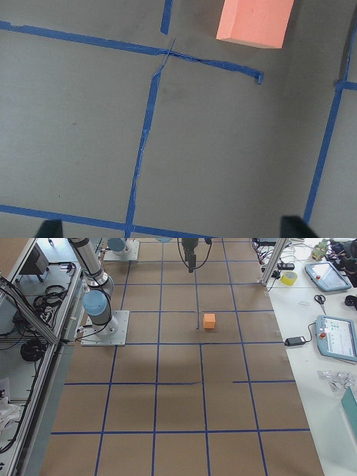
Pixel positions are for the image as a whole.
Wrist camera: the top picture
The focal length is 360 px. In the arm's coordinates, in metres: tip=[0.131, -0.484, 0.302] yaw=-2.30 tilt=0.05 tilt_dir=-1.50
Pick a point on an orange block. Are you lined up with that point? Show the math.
Orange block: at (255, 17)
Where the gripper would land: (146, 126)
Gap right in the image ≈ 0.118 m
Gap up in the image ≈ 0.127 m
Image right, in the arm's axes = (cos(yaw), sin(yaw)) = (cos(-2.30), sin(-2.30)) = (-0.666, -0.746)
Image up, in the arm's axes = (-sin(yaw), cos(yaw)) = (0.746, -0.666)
Move = gap right · image right + gap up · image up = 0.118 · (-0.666, -0.746) + 0.127 · (0.746, -0.666) = (0.016, -0.173) m
Target = tip + move = (0.131, -0.484) + (0.016, -0.173) = (0.147, -0.657) m
Length of the move = √(0.016² + (-0.173)²) = 0.174 m
Lined up (within 0.02 m)? 0.174 ≥ 0.02, so no
